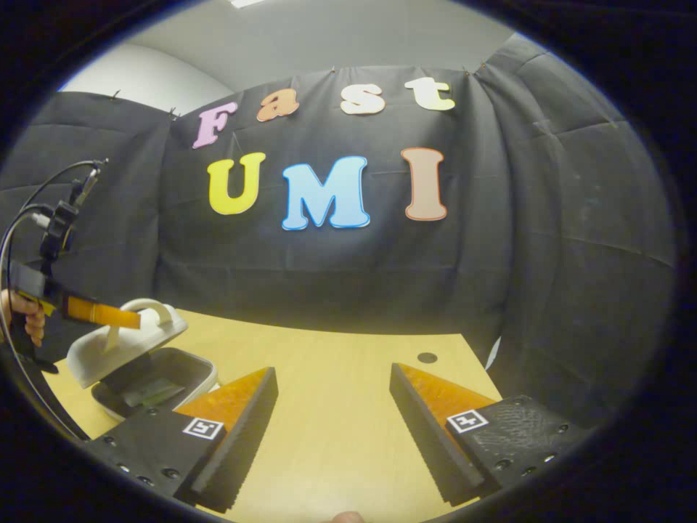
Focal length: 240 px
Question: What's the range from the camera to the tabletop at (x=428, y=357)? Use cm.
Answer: 54.2 centimeters

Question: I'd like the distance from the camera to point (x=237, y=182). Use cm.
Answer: 88.6 centimeters

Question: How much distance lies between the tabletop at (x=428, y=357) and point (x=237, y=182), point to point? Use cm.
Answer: 103.9 centimeters

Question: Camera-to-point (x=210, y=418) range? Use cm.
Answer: 6.5 centimeters

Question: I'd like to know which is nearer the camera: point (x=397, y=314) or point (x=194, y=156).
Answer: point (x=397, y=314)

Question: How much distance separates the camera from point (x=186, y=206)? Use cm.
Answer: 93.4 centimeters

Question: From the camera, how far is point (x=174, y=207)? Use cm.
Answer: 94.7 centimeters

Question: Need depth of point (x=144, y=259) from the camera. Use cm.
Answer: 87.1 centimeters

